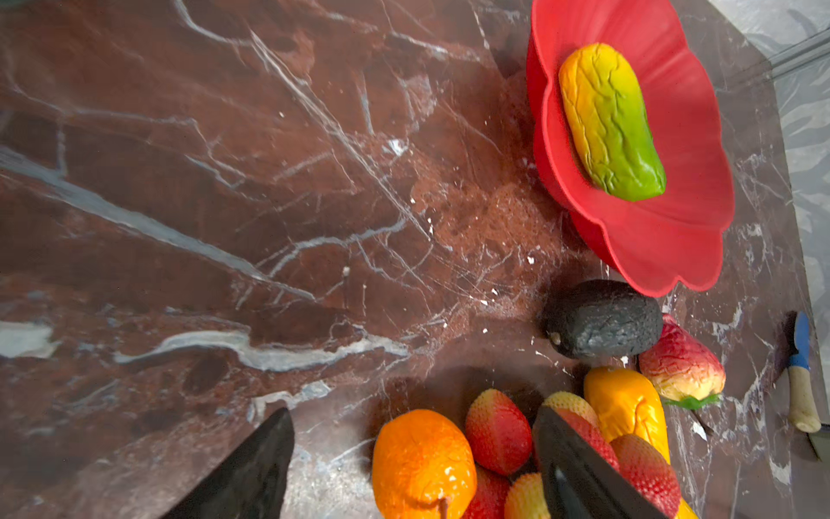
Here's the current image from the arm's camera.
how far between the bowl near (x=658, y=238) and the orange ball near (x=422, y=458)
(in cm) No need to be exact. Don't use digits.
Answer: Twenty-seven centimetres
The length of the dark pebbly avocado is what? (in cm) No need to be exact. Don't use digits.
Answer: Eight centimetres
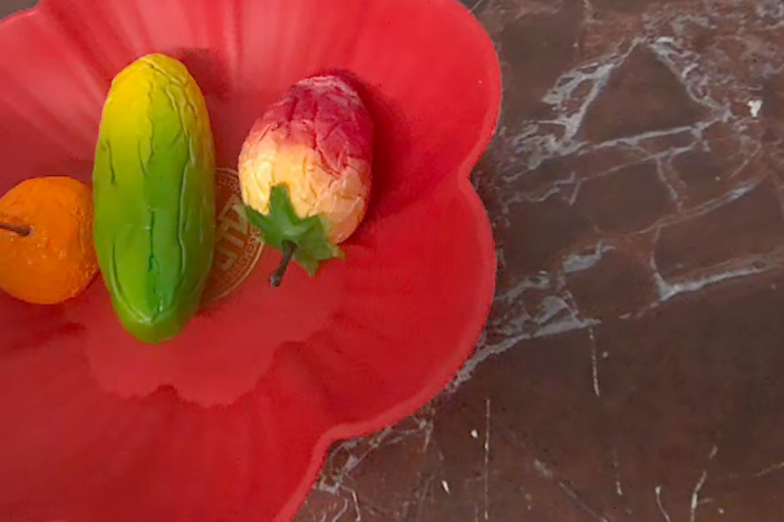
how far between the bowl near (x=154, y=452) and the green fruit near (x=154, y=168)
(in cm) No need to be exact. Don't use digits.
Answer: Ten centimetres
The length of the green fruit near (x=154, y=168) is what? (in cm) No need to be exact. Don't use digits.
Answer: Eleven centimetres
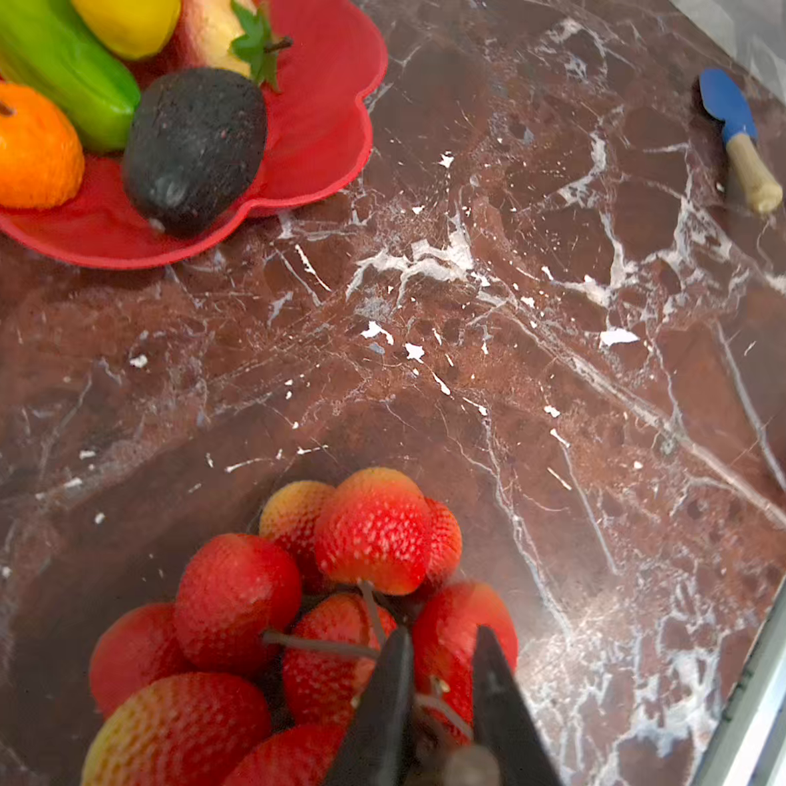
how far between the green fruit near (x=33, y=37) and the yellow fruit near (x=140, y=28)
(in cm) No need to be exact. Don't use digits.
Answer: Five centimetres
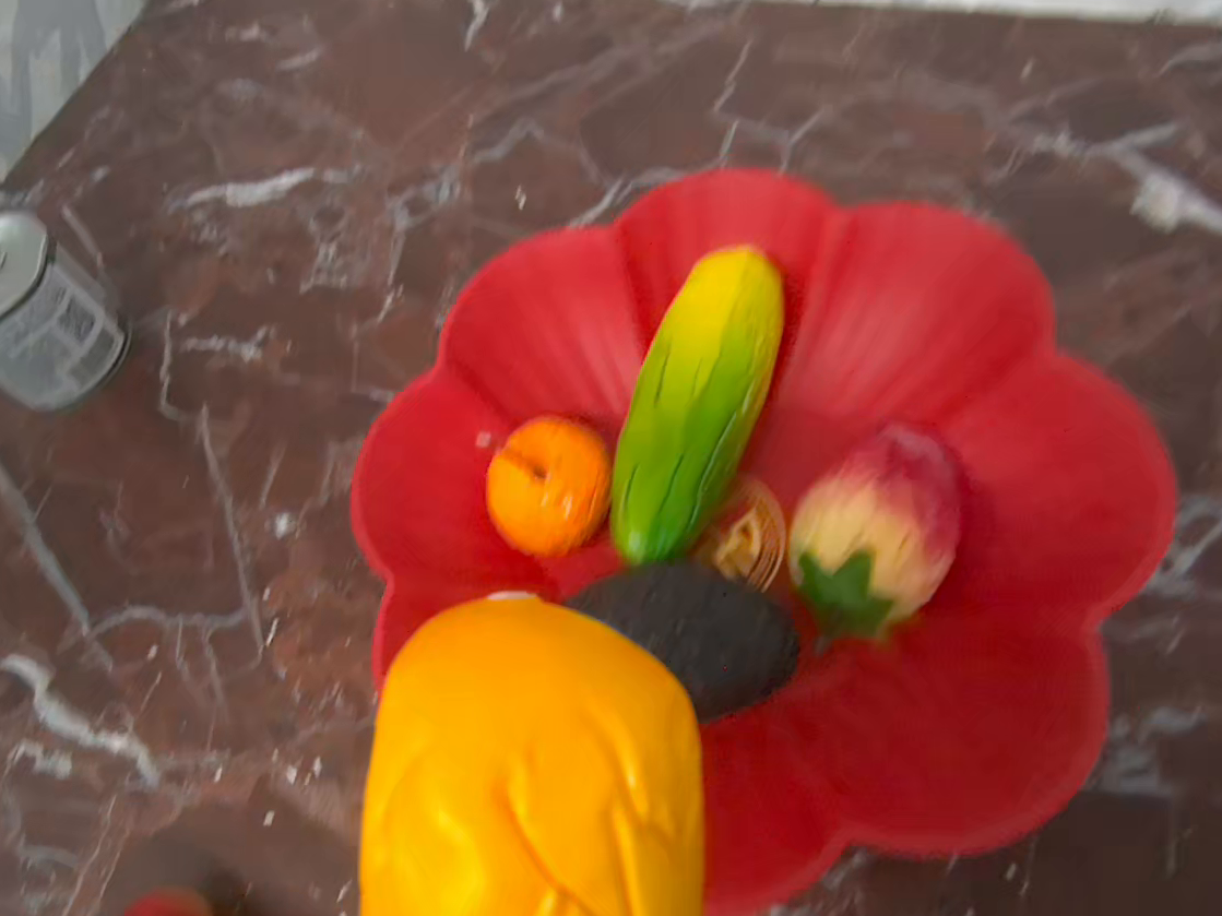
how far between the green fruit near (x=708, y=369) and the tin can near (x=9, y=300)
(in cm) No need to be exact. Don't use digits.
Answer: Thirty-four centimetres
